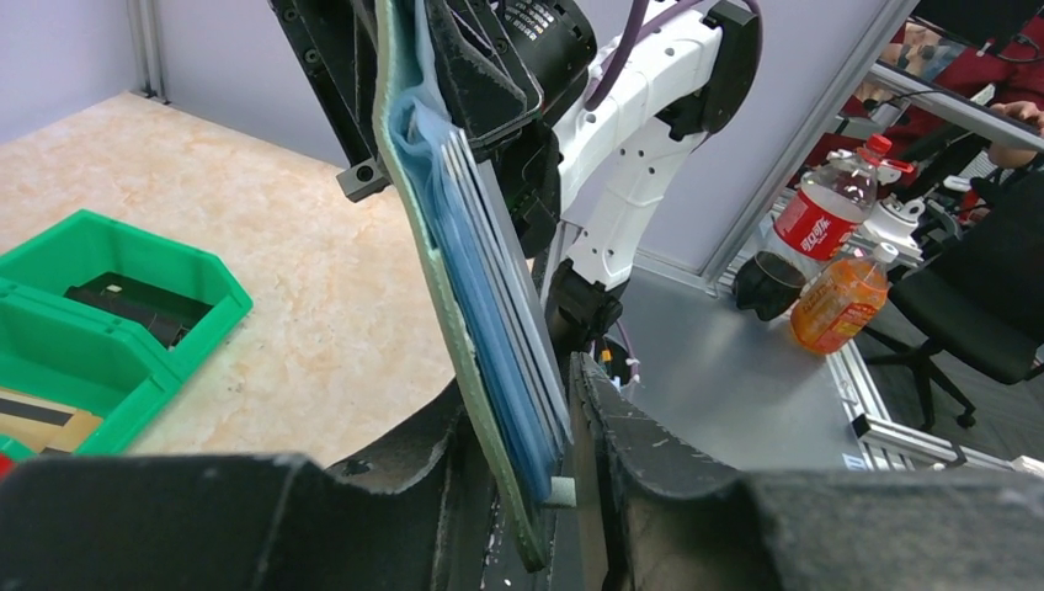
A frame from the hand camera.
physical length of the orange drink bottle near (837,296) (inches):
8.1
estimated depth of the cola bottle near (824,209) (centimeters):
78.4
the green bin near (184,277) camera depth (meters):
0.558
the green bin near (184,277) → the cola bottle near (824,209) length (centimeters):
84.0
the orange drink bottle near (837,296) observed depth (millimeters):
842
